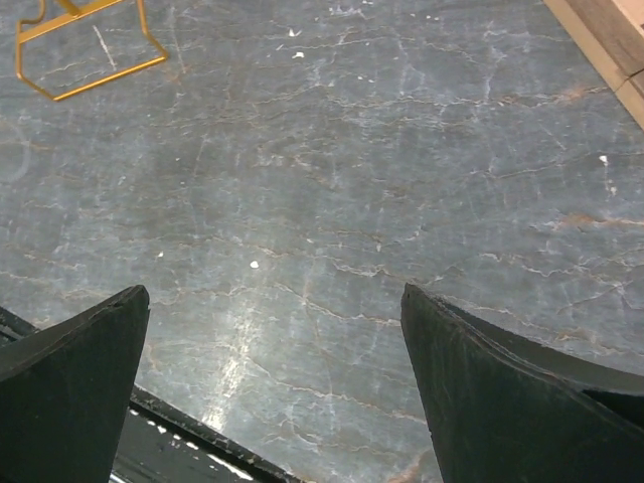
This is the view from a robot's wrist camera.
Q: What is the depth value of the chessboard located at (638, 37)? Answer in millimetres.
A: 306 millimetres
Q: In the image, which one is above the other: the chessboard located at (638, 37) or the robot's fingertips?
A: the chessboard located at (638, 37)
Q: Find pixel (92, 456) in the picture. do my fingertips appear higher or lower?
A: higher
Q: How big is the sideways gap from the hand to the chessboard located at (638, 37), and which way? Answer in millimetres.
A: 258 millimetres right
